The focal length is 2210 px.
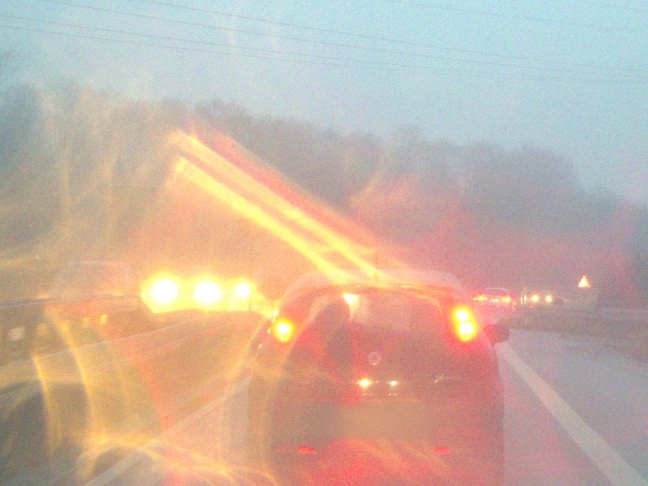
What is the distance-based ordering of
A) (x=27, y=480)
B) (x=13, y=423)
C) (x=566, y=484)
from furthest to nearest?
(x=13, y=423) → (x=27, y=480) → (x=566, y=484)

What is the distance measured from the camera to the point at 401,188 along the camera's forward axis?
13062 millimetres

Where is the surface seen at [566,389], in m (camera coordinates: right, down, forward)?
(1.40, 0.84, 12.72)

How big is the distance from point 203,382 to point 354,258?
44.8 inches

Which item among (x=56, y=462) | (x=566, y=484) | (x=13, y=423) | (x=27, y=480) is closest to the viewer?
(x=566, y=484)

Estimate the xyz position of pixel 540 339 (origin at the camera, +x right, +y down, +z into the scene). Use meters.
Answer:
(1.26, 0.56, 12.83)

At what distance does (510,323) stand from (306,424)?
52.6 inches

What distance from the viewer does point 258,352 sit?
13004 mm

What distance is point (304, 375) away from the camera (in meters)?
12.9

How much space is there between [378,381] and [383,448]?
0.39m

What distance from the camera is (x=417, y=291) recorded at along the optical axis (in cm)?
1298

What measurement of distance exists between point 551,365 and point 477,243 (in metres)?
0.83

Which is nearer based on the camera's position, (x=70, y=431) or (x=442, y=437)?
(x=442, y=437)

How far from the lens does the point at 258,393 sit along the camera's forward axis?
13.0 meters

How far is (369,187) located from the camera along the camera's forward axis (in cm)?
1304

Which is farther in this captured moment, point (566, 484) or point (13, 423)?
point (13, 423)

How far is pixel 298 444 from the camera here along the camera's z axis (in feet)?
42.3

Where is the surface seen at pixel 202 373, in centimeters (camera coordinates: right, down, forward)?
(-70, 75, 1284)

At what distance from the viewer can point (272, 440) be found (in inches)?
510

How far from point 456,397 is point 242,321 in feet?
4.35

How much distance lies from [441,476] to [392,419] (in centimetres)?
44

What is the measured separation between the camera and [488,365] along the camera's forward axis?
12.9m
